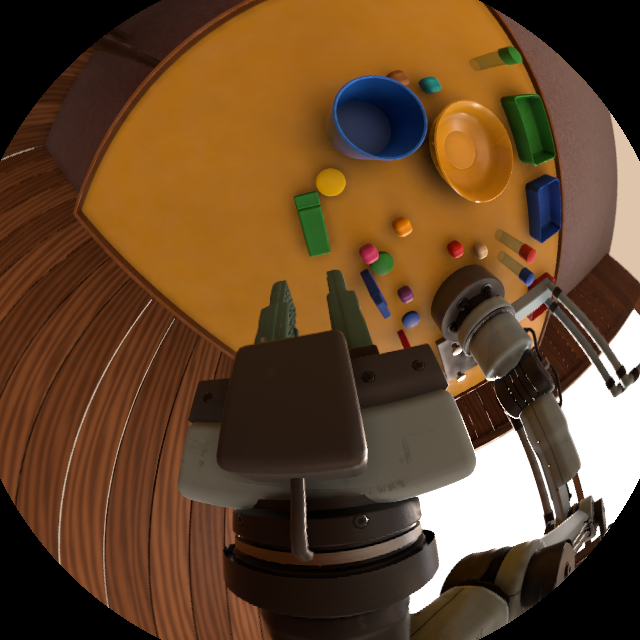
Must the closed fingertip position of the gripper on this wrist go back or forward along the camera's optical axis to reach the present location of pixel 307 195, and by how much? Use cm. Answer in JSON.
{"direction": "forward", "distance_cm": 7.1}

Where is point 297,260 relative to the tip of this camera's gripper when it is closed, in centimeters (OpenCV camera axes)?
(-2.5, -6.4, 14.1)

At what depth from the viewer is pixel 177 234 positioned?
0.247 metres

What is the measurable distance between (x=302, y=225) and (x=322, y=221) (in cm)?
2.6

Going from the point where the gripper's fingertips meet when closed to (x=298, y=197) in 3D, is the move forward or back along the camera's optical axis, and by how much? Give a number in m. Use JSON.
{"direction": "forward", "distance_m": 0.072}

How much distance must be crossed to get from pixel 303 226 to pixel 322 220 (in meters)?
0.025

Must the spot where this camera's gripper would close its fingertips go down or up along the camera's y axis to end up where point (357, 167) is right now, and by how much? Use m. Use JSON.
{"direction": "up", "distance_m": 0.167}

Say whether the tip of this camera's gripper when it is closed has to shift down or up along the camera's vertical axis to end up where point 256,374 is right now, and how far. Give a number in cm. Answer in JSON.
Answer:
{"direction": "down", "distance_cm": 3.4}

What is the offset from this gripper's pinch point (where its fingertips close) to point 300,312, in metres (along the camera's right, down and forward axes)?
(-0.026, 0.008, 0.203)

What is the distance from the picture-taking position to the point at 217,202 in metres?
0.229

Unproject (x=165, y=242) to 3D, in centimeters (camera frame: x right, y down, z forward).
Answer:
(-23.3, -11.7, 25.1)

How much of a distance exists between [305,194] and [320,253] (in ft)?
0.269

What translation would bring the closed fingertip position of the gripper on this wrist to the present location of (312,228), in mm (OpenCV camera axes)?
(-2, -94, 98)

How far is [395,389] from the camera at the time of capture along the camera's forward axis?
0.205 feet

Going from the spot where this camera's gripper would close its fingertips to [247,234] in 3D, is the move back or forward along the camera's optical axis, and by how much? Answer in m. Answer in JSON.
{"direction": "forward", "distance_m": 0.108}

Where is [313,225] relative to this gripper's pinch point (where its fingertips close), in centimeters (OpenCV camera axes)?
(-0.1, -9.7, 9.6)

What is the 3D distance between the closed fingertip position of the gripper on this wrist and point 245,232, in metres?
0.171

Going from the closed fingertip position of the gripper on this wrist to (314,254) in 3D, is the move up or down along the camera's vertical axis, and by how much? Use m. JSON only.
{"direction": "up", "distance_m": 0.067}

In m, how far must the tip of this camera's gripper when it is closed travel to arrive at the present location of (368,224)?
0.172

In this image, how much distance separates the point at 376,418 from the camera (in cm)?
5.6
